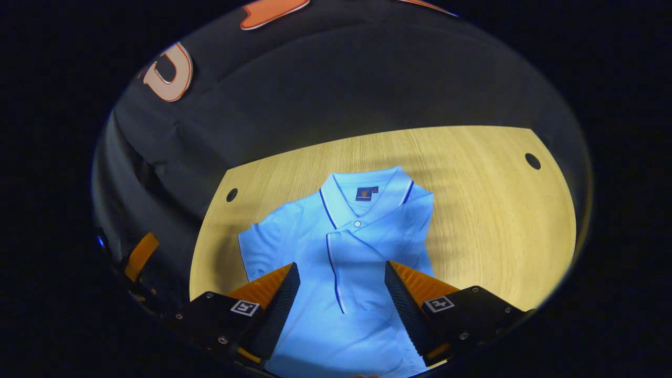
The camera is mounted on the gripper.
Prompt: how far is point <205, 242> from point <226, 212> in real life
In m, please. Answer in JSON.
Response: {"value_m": 0.148}

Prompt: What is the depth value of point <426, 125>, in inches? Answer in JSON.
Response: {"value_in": 13.1}

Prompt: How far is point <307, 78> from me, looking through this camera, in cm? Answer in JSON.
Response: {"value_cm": 22.7}

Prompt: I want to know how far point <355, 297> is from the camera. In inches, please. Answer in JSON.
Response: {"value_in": 7.8}

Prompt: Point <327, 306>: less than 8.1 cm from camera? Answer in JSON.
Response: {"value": false}

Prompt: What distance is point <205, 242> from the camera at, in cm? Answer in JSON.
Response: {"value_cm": 39.4}

